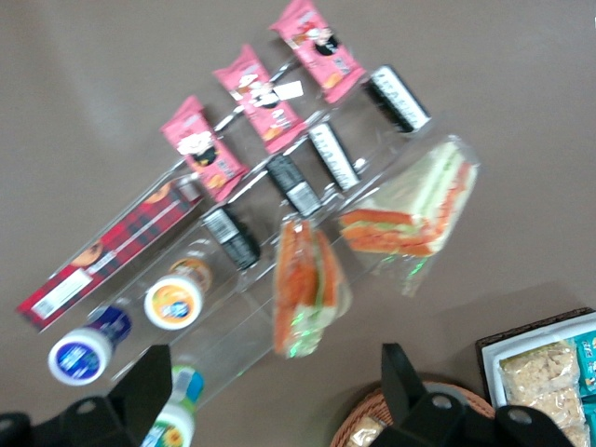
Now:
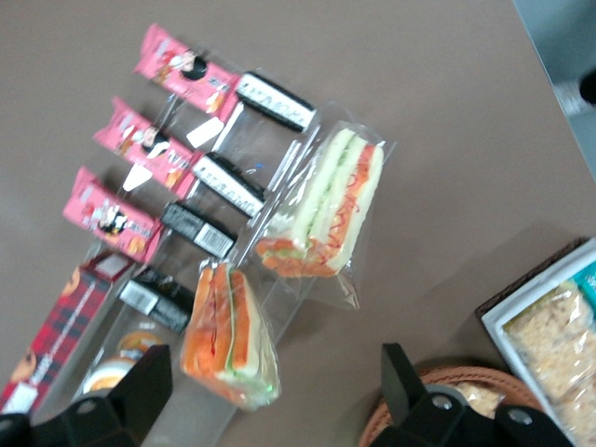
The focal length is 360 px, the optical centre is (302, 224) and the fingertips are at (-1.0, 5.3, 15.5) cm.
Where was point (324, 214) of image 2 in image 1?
[433, 204]
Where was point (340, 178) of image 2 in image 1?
[445, 180]
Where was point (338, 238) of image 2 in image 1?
[441, 227]
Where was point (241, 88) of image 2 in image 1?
[376, 77]
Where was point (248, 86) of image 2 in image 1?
[383, 77]
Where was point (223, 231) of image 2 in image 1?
[315, 193]
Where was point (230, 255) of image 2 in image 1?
[314, 216]
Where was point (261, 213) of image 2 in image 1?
[354, 189]
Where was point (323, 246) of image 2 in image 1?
[431, 229]
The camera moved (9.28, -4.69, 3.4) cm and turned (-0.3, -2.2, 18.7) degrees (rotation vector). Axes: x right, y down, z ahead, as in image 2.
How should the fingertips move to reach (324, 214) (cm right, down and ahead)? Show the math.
In image 1: (433, 204)
Lens distortion: small
With the camera's turn undone = (433, 204) rotated by (0.3, 2.2, -18.7) degrees = (435, 158)
Disparity in x = 435 - 324 = 111 px
Pixels from centre = 435 - 302 = 133 px
Depth = (focal length × move right - pixels from centre × move ahead) / disparity = (360 × 9.28 - 133 × 3.4) / 111 = (3340.8 - 452.2) / 111 = 2888.6 / 111 = 26.0 cm
Right of the camera = (x - centre x) × depth / focal length = (324 - 302) × 26.0 / 360 = 1.6 cm
Down from the camera = (y - centre y) × depth / focal length = (214 - 224) × 26.0 / 360 = -0.7 cm
Offset = (right, down, depth) - fingertips = (1.6, -0.7, 26.0) - (-1.0, 5.3, 15.5) = (2.6, -6.0, 10.5) cm
Between the fingers? no
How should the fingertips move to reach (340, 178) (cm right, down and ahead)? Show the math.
In image 1: (445, 180)
Lens distortion: small
With the camera's turn undone = (445, 180) rotated by (0.3, 2.2, -18.7) degrees = (439, 131)
Disparity in x = 439 - 340 = 99 px
Pixels from centre = 439 - 302 = 137 px
Depth = (focal length × move right - pixels from centre × move ahead) / disparity = (360 × 9.28 - 137 × 3.4) / 99 = (3340.8 - 465.8) / 99 = 2875 / 99 = 29.0 cm
Right of the camera = (x - centre x) × depth / focal length = (340 - 302) × 29.0 / 360 = 3.1 cm
Down from the camera = (y - centre y) × depth / focal length = (178 - 224) × 29.0 / 360 = -3.7 cm
Offset = (right, down, depth) - fingertips = (3.1, -3.7, 29.0) - (-1.0, 5.3, 15.5) = (4.1, -9.0, 13.5) cm
Between the fingers? no
